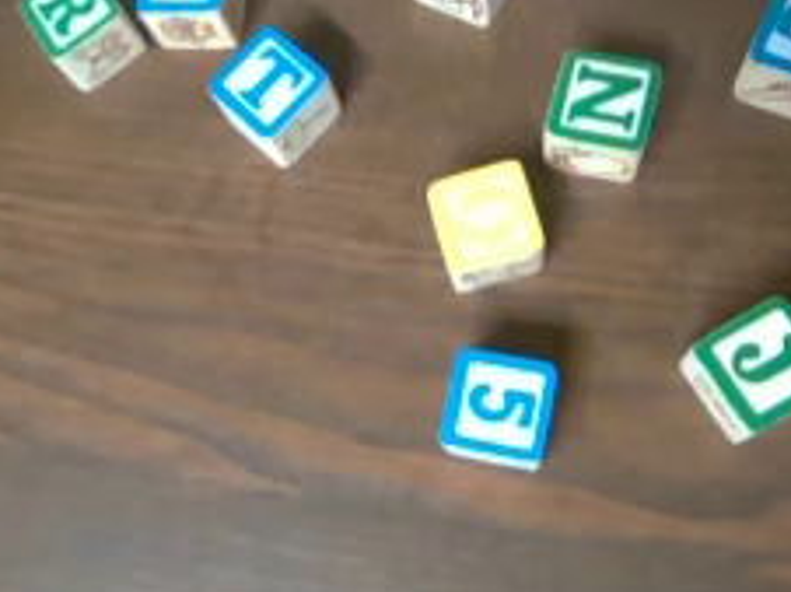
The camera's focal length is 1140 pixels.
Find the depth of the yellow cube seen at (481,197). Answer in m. Approximately 0.351 meters.
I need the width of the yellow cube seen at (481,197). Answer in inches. 1.2 inches, roughly.
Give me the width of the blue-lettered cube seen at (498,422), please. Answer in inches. roughly 1.2 inches
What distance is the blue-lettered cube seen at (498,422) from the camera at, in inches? 13.3 inches, roughly.
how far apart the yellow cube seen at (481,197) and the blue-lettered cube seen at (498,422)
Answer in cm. It's about 6.9 centimeters.
